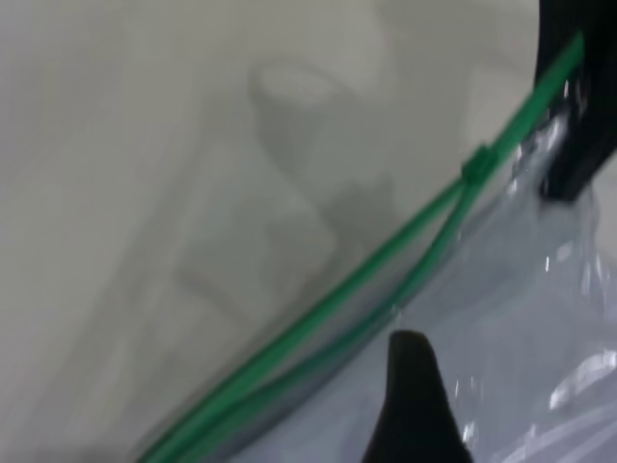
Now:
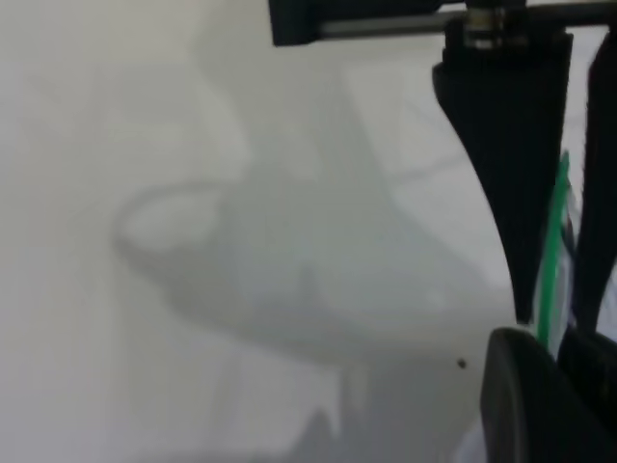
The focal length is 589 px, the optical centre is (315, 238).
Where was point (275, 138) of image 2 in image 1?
[403, 108]
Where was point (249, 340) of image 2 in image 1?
[327, 242]
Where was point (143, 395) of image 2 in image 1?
[234, 243]
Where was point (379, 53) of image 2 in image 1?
[509, 82]
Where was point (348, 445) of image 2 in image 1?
[374, 351]
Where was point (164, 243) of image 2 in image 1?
[290, 145]
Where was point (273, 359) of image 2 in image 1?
[340, 264]
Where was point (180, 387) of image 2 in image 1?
[264, 250]
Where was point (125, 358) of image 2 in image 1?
[232, 211]
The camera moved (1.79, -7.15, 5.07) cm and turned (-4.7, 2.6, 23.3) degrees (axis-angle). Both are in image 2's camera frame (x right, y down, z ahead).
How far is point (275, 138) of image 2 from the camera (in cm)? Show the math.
Same point in image 1: (403, 108)
Lens distortion: small
Corrected for the turn = (403, 108) rotated by (4.7, -2.6, -23.3) degrees = (309, 39)
Disparity in y = 39 - 138 = -99 px
Pixels from centre = 39 - 238 = -199 px
Depth = (focal length * move down - pixels from centre * move ahead) / disparity = (589 * (-7.15) - (-199) * 5.07) / (-99) = (-4211.35 - (-1008.93)) / (-99) = -3202.42 / (-99) = 32.3 cm
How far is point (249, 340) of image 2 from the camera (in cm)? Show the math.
Same point in image 1: (327, 242)
Lens distortion: small
Corrected for the turn = (327, 242) rotated by (4.7, -2.6, -23.3) degrees = (292, 195)
Disparity in y = 195 - 340 = -145 px
Pixels from centre = 195 - 238 = -43 px
Depth = (focal length * move down - pixels from centre * move ahead) / disparity = (589 * (-7.15) - (-43) * 5.07) / (-145) = (-4211.35 - (-218.01)) / (-145) = -3993.34 / (-145) = 27.5 cm
